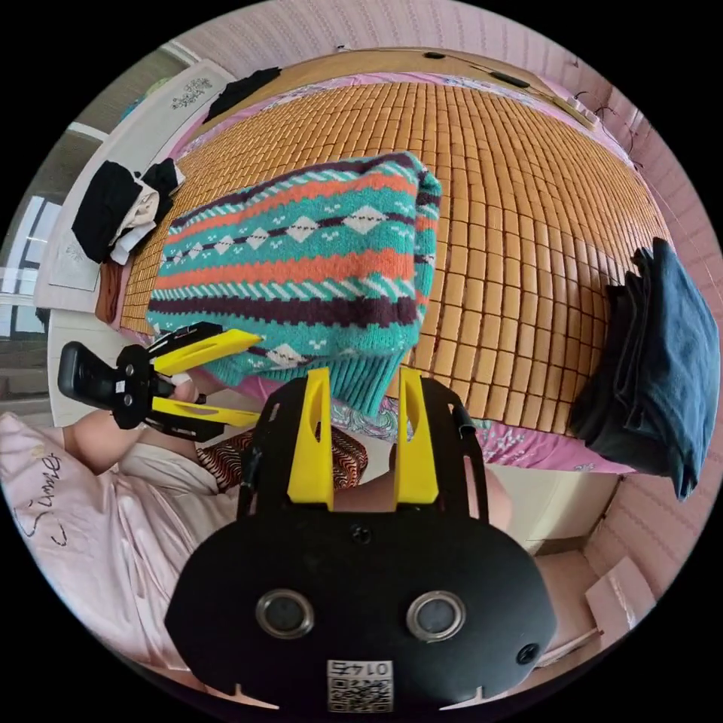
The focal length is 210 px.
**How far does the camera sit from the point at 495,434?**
About 0.200m

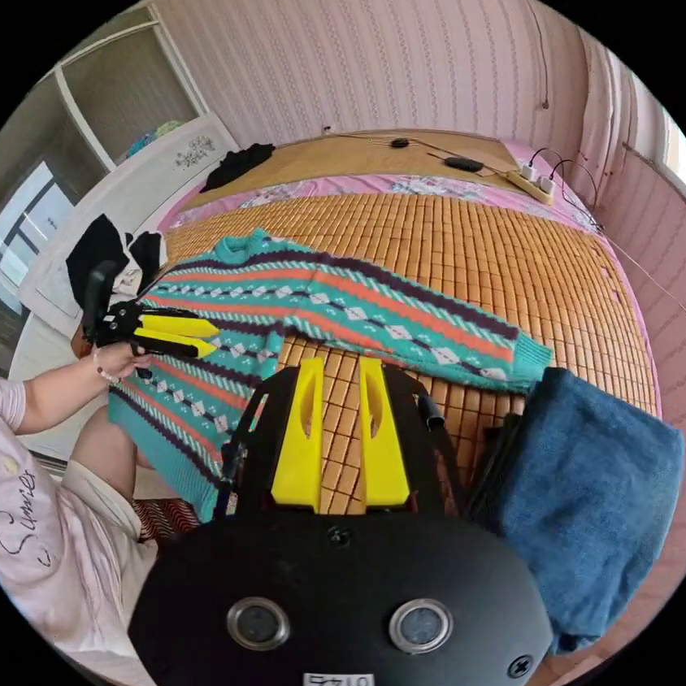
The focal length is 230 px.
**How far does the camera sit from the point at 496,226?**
About 0.416m

